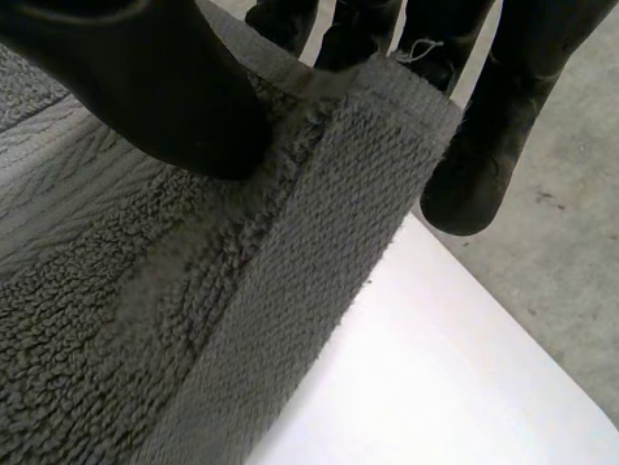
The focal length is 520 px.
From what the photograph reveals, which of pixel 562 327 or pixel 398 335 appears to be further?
pixel 562 327

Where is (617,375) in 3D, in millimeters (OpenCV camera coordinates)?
(307, 144, 514)

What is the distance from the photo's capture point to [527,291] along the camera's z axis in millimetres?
530

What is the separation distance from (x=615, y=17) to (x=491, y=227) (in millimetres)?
214

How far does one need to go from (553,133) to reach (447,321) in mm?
219

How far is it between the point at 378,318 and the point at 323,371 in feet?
0.29

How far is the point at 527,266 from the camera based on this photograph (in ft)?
1.72

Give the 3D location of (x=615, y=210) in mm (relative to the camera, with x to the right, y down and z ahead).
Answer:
(286, -21, 482)

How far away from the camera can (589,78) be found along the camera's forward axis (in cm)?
46.7

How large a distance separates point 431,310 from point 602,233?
21.3 cm

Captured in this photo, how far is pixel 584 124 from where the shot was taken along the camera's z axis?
476 mm

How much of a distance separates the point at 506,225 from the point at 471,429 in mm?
269

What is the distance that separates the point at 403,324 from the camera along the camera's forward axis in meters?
0.35

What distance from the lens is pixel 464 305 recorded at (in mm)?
460

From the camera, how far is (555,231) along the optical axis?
507 mm

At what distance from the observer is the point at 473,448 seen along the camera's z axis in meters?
0.29

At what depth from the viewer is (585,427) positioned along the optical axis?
0.45 m

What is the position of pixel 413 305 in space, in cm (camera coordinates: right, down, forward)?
(7.7, 5.4, 38.4)

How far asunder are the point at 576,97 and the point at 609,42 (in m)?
0.05

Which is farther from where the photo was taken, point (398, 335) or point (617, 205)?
point (617, 205)
